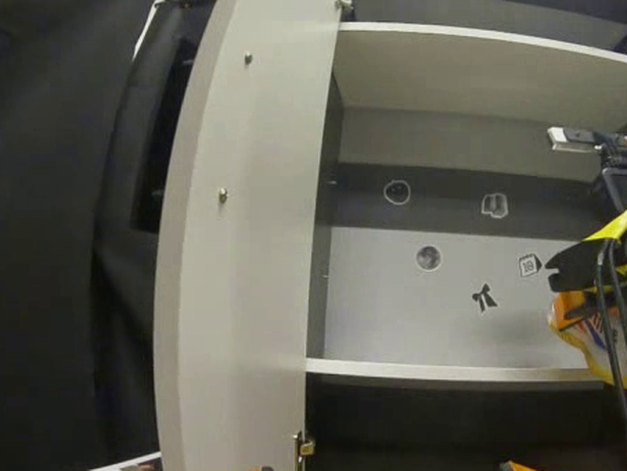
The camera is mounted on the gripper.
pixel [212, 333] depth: 226 mm
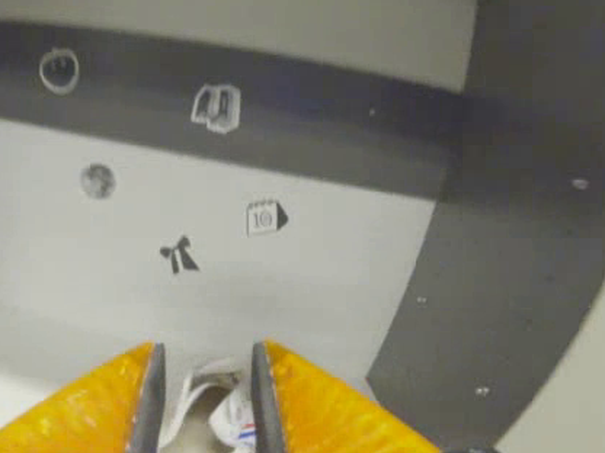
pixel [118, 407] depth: 105 mm
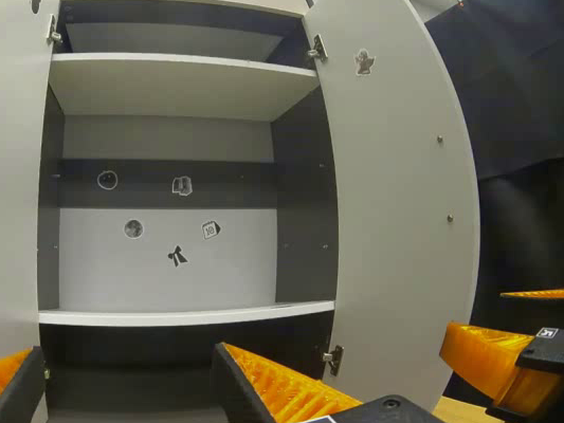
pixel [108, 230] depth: 615 mm
